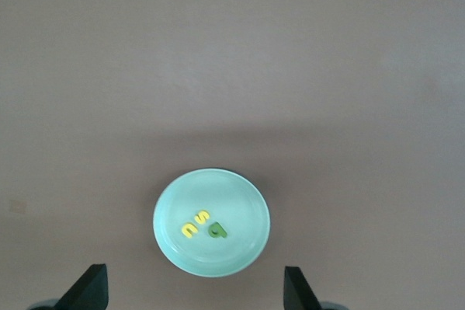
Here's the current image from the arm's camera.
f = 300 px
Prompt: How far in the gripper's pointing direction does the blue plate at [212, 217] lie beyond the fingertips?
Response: 0.363 meters

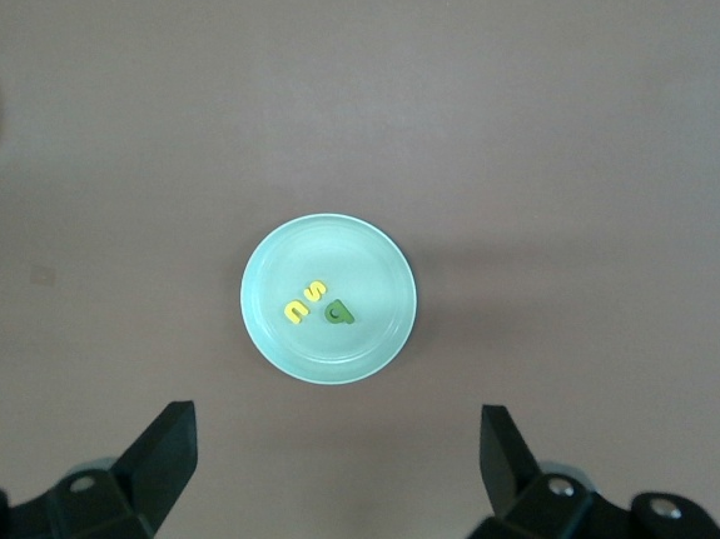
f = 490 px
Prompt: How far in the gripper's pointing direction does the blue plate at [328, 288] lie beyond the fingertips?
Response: 0.400 meters

